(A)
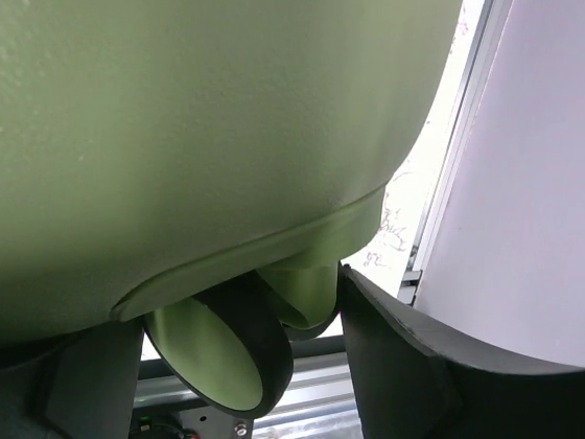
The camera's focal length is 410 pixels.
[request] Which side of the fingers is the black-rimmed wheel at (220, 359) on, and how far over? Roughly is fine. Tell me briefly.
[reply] Probably 7 mm left.
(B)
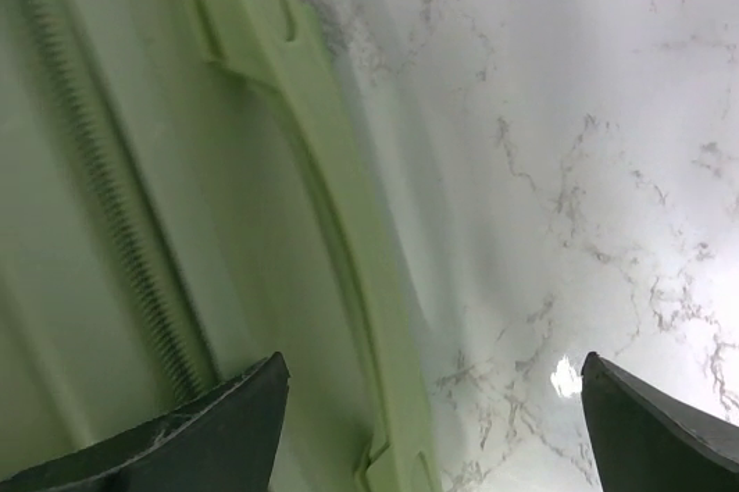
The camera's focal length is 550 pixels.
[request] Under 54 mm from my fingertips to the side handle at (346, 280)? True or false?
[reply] true
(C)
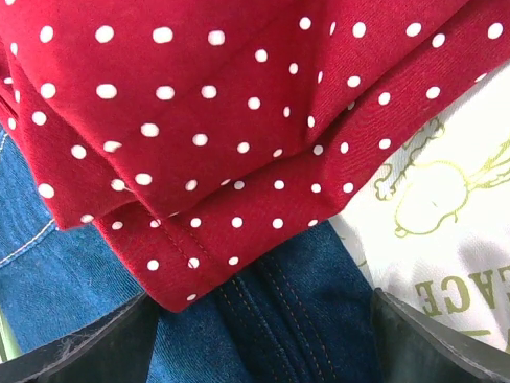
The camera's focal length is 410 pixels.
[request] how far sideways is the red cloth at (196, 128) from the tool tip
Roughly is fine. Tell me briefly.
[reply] About 16 mm left.
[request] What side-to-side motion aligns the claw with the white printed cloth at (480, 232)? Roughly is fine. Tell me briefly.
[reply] My estimate is 65 mm right.
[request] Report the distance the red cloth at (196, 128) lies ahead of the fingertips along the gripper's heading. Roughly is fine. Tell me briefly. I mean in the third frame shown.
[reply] Roughly 8 mm.
